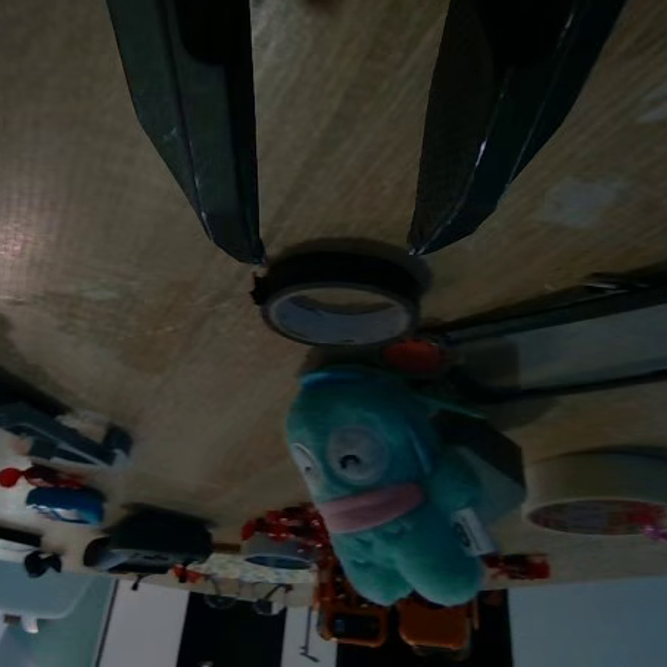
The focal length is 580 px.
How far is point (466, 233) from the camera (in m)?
0.091
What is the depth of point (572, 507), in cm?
37.8
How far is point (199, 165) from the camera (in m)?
0.078
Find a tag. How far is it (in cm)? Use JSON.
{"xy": [477, 542], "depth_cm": 24.1}
